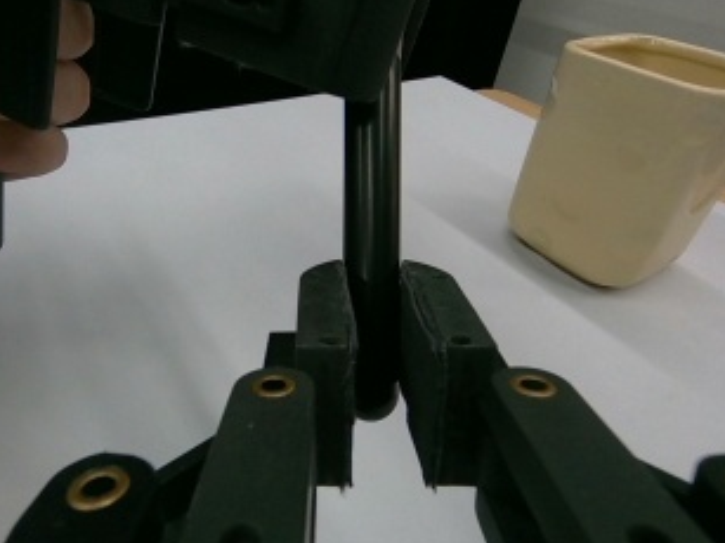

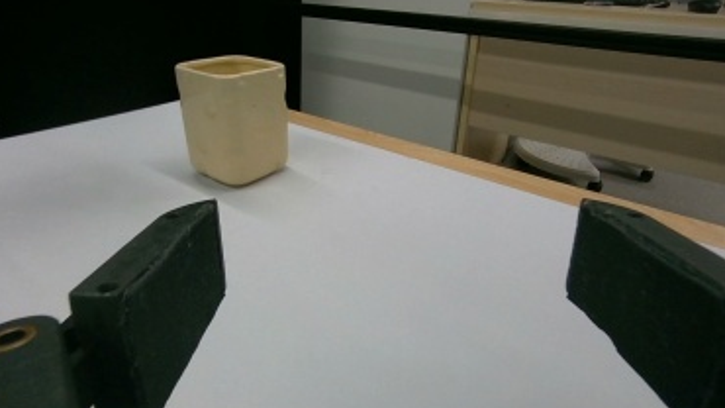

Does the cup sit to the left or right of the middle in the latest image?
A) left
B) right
A) left
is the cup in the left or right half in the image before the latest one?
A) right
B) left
A) right
